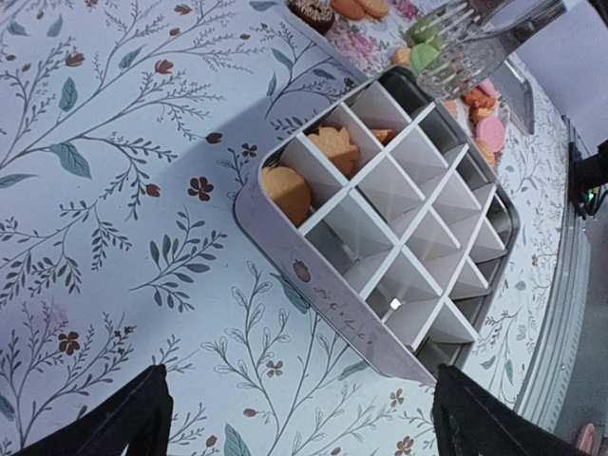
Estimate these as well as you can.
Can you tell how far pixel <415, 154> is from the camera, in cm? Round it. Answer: I'd say 24 cm.
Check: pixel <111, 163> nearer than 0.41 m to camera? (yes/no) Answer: Yes.
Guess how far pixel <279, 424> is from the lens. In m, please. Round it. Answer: 0.18 m.
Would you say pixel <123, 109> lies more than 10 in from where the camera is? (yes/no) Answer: No.
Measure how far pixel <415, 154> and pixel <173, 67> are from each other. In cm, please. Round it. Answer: Around 20 cm, point to point.
